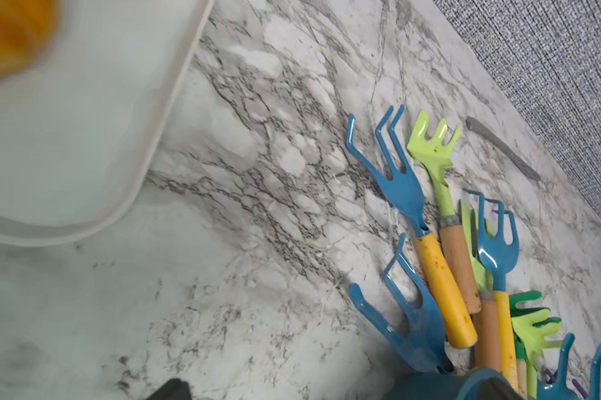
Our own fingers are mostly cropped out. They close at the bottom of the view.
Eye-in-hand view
(1) From the fingertips, how far forward (along the gripper axis) is the white tray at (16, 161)?
Solution: Approx. 0.063m
(2) Is the white tray on the gripper's right or left side?
Solution: Left
(3) In the eye-in-hand camera, how far vertically is the white tray from the gripper's approach line?
Solution: 0.051m up
